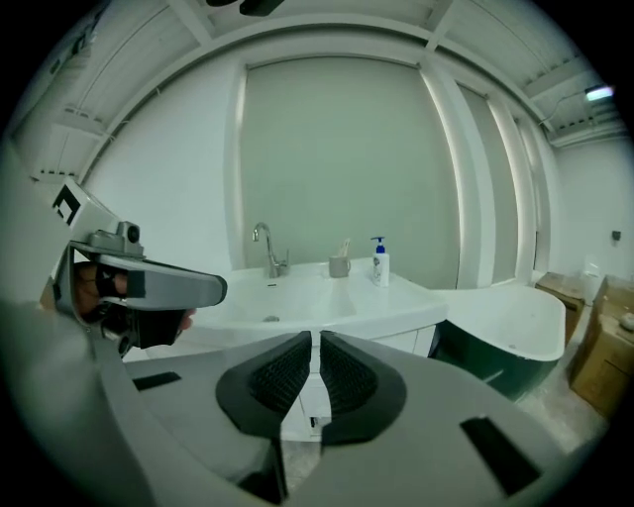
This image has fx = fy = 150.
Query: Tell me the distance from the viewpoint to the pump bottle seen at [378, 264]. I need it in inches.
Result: Roughly 19.1 in.
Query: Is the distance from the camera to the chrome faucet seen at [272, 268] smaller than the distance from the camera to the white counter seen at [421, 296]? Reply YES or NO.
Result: NO.
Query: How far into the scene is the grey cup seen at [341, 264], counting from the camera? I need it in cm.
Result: Roughly 65.2 cm.
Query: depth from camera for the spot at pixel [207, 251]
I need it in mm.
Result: Roughly 737 mm.
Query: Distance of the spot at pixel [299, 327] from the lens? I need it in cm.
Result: Roughly 26.7 cm.
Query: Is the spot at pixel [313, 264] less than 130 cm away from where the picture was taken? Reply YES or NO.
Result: YES.
